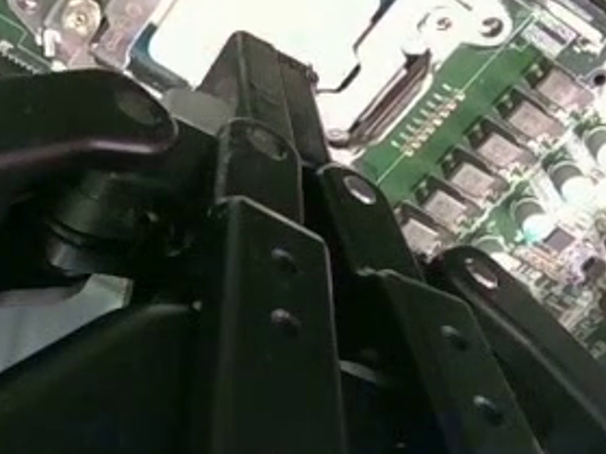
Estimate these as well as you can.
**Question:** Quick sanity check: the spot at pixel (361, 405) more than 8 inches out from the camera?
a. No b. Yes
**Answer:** a.

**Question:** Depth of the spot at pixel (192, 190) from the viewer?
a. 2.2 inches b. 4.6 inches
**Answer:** b.

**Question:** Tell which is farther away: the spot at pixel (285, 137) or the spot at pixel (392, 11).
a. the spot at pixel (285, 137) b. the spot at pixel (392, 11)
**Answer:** b.

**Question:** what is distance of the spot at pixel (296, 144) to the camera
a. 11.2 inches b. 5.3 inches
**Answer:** b.

